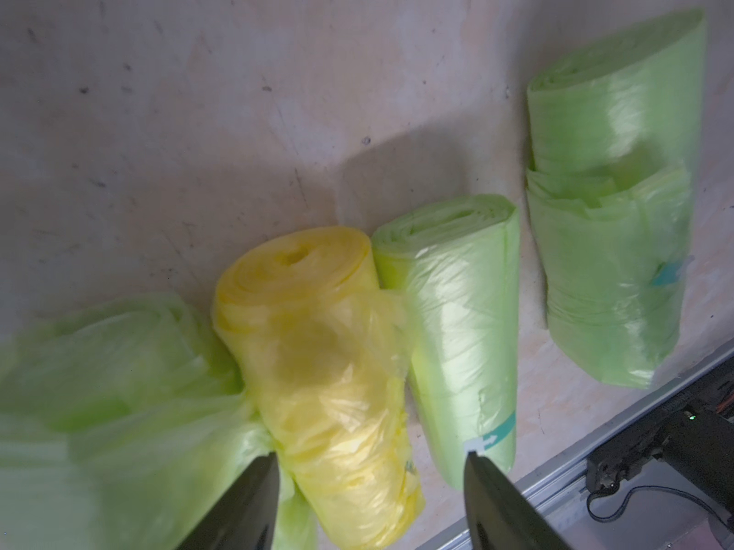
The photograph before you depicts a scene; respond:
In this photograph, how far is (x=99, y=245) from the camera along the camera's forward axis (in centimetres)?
9.5

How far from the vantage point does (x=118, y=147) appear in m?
0.088

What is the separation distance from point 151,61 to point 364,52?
6.0cm

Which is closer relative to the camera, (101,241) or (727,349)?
(101,241)

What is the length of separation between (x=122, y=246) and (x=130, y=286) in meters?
0.013

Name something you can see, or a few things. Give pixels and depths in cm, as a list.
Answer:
- floor yellow roll (327, 371): 8.8 cm

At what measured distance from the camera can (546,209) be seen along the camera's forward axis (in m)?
0.130

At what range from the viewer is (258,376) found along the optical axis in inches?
3.48

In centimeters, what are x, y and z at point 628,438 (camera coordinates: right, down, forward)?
(23.9, 14.1, 27.7)

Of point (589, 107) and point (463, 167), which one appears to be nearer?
point (589, 107)

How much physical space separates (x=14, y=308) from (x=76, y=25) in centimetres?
7.8

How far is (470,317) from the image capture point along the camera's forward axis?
10.5 centimetres

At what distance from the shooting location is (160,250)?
101 millimetres

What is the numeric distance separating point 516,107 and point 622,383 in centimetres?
13.9

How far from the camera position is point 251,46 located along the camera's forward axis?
0.297 ft

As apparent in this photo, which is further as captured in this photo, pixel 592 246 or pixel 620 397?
pixel 620 397

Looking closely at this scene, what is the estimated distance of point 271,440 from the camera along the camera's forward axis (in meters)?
0.094

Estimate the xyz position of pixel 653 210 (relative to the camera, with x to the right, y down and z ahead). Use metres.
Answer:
(0.097, -0.020, 0.107)
